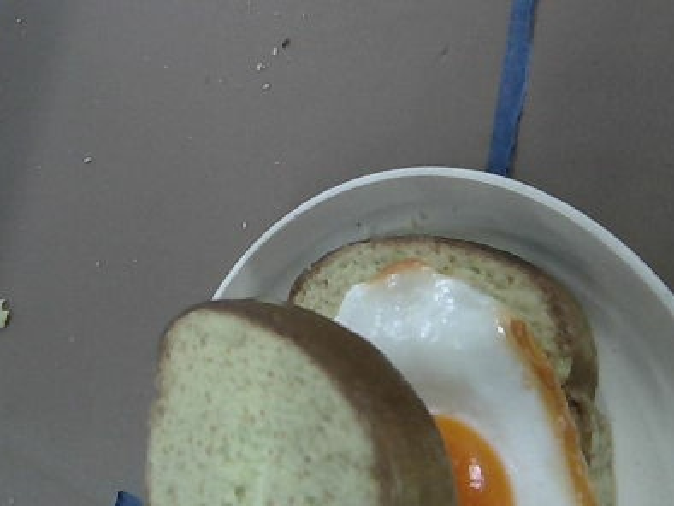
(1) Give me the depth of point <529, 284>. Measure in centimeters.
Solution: It's roughly 21.8 cm from the lens.
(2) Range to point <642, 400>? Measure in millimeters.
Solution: It's 208 mm away.
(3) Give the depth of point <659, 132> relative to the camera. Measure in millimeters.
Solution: Roughly 226 mm from the viewpoint.
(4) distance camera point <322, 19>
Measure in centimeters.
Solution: Close to 31.9 cm.
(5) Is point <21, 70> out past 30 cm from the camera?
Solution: Yes.
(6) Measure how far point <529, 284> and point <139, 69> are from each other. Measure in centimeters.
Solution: I'd say 25.6 cm.
